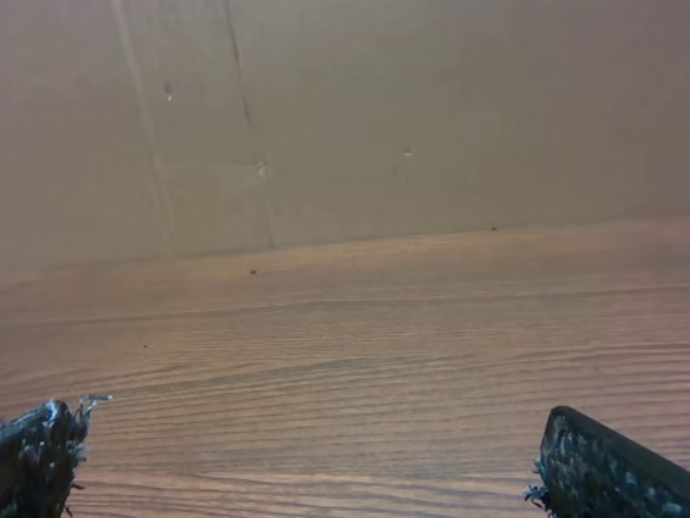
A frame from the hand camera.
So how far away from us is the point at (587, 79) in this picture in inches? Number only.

21.2

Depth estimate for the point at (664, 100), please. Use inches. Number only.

21.3

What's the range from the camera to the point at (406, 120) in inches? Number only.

22.6

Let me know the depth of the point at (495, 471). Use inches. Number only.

11.7

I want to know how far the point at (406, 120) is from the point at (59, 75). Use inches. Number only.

17.7

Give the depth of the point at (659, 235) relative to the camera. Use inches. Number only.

21.3

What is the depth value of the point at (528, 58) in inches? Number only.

21.0

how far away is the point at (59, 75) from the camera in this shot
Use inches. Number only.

22.8

